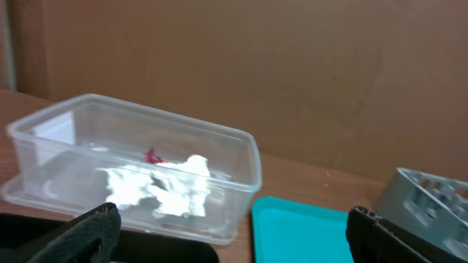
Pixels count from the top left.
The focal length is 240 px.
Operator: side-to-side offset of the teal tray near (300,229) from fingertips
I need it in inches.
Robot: right by 4.5 inches
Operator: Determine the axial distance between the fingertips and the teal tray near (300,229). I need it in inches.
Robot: 8.8 inches
